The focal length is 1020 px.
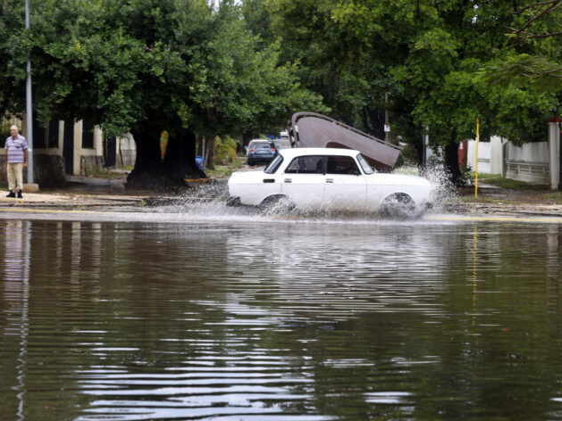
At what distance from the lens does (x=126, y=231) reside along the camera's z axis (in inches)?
694

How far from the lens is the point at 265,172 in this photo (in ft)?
68.9

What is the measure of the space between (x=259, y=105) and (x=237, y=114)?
83.2 inches

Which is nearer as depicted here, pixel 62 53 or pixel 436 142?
pixel 62 53

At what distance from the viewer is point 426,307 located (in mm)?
9151

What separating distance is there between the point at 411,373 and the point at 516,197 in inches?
1072

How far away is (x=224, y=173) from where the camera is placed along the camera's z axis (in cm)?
5159

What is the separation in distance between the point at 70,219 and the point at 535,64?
1039 centimetres

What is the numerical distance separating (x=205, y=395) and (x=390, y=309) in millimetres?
3559

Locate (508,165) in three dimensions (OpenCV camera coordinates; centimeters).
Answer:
(1020, -202, 4552)

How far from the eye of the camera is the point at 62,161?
118ft

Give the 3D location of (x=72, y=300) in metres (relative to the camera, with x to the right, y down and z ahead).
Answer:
(-1.91, 0.82, 9.37)

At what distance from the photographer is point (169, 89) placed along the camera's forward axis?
30.7 m

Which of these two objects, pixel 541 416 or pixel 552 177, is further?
pixel 552 177

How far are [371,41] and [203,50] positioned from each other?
23.1ft

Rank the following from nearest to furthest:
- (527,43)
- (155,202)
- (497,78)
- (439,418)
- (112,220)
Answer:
(439,418) → (497,78) → (112,220) → (155,202) → (527,43)

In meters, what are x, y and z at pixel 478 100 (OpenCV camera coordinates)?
(6.40, -3.58, 33.00)

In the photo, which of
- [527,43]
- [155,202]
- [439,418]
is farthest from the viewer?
[527,43]

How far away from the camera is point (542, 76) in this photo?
13.6 meters

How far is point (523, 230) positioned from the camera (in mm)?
19314

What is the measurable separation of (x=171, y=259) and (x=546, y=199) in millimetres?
20828

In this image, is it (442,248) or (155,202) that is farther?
(155,202)

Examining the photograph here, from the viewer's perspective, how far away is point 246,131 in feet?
112
